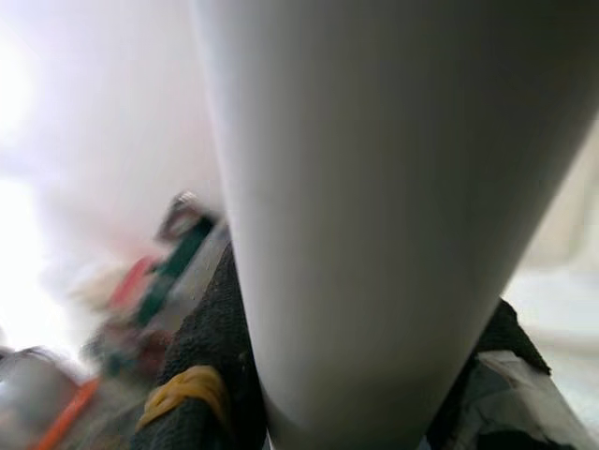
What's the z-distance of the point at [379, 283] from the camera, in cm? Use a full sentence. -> The point at [379, 283] is at a depth of 5.3 centimeters.
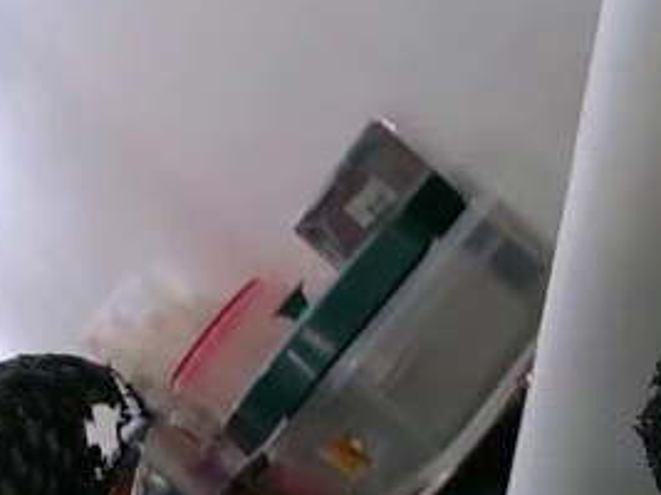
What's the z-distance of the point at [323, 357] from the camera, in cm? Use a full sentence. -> The point at [323, 357] is at a depth of 94.4 centimeters.
